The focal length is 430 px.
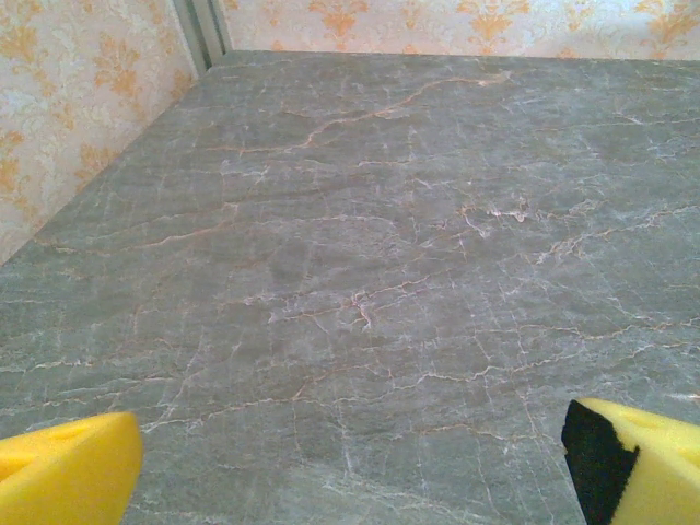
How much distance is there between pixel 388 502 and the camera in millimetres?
155

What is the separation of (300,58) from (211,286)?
293mm

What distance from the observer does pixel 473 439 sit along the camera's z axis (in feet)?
0.550

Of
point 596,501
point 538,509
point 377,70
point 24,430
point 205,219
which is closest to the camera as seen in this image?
point 596,501

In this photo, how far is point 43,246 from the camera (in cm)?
27.0

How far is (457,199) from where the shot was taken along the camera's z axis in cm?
26.3

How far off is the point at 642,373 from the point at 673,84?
10.57 inches

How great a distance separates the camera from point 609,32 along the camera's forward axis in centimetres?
35.9

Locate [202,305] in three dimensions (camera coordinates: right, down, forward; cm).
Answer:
(-7.4, 2.2, 22.6)

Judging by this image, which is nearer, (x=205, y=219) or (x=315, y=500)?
(x=315, y=500)

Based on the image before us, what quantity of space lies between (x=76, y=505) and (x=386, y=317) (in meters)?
0.151

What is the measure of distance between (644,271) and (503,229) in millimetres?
71

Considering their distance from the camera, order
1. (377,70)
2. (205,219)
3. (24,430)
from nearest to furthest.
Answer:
(24,430), (205,219), (377,70)

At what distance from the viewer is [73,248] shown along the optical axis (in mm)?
266

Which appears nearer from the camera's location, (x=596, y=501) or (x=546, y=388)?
(x=596, y=501)

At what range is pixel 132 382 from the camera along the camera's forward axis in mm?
199

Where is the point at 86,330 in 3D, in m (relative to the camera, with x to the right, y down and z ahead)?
(-0.134, 0.035, 0.221)

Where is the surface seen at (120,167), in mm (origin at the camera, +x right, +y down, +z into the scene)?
(-169, -72, 323)

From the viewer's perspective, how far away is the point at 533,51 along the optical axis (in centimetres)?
38.8

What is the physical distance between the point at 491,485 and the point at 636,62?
372mm

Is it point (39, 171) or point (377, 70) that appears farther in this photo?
point (377, 70)

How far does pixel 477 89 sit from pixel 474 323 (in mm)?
233

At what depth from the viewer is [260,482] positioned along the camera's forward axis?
164 mm
